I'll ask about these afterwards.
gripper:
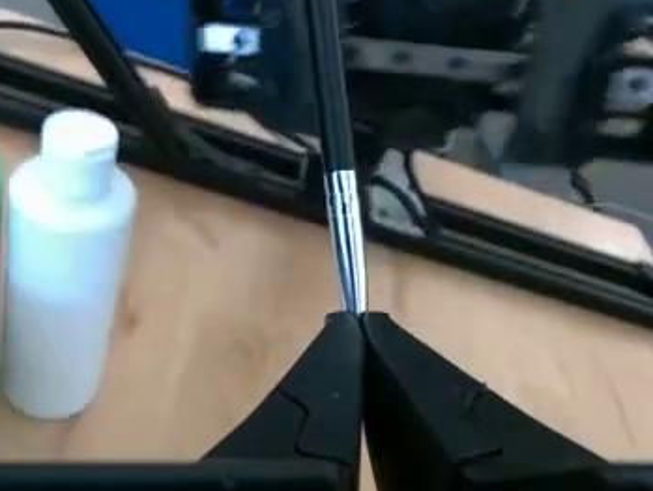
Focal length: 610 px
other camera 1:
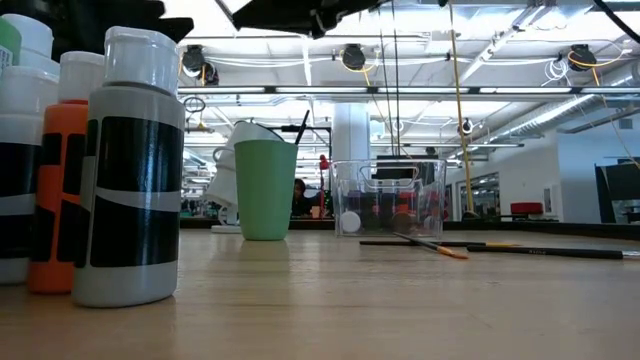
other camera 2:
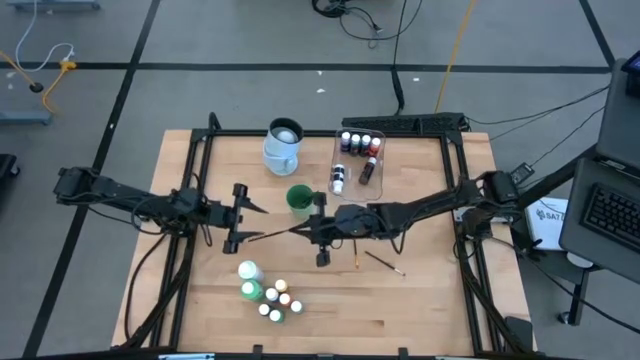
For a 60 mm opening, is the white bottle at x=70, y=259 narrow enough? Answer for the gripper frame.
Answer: Yes.
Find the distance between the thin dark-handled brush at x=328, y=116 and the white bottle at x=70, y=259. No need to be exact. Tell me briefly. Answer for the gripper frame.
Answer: Best guess: 158 mm.
